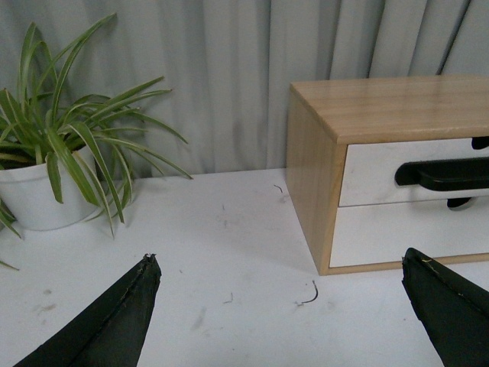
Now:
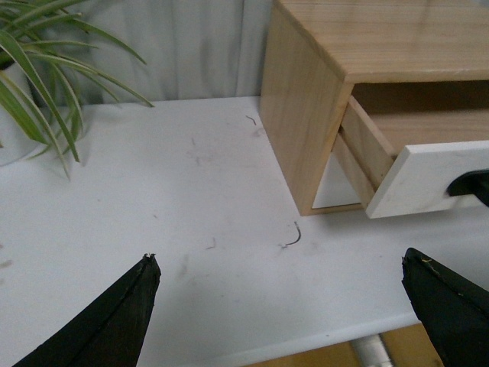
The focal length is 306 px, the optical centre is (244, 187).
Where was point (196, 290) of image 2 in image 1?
[209, 342]
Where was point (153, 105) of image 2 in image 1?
[192, 178]
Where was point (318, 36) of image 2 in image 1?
[320, 110]
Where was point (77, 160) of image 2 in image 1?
[122, 222]
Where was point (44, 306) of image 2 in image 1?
hidden
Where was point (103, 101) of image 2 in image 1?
[152, 175]
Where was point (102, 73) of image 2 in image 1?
[152, 151]
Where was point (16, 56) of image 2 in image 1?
[87, 140]
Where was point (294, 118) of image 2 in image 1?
[308, 181]
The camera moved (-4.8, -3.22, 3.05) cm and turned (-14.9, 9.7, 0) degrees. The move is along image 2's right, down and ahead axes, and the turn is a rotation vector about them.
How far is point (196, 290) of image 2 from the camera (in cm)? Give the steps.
In image 1: (209, 342)
Lens distortion: small
With the camera's turn undone = (209, 342) rotated by (14.9, -9.7, 0) degrees = (160, 255)
Shift in x = 160 − 196 = -36 px
Pixels from centre = 160 − 244 = -84 px
Depth = (focal length × move right − pixels from centre × move ahead) ÷ shift = (306 × (-4.8) − (-84) × 3.05) ÷ (-36) = (-1468.8 − (-256.2)) ÷ (-36) = -1212.6 ÷ (-36) = 33.7 cm
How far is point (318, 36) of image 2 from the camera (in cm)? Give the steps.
In image 1: (320, 110)
Lens distortion: small
With the camera's turn undone = (320, 110) rotated by (14.9, -9.7, 0) degrees = (272, 21)
Shift in x = 272 − 318 = -46 px
Pixels from centre = 272 − 244 = 28 px
Depth = (focal length × move right − pixels from centre × move ahead) ÷ shift = (306 × (-4.8) − 28 × 3.05) ÷ (-46) = (-1468.8 − 85.4) ÷ (-46) = -1554.2 ÷ (-46) = 33.8 cm
